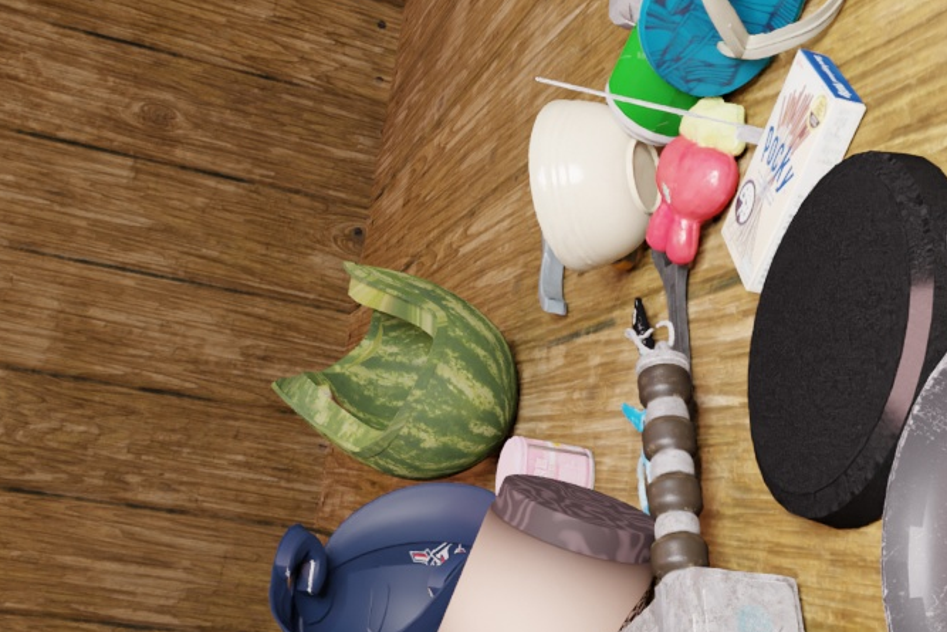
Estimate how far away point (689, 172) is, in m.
1.000
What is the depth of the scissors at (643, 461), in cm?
101.9
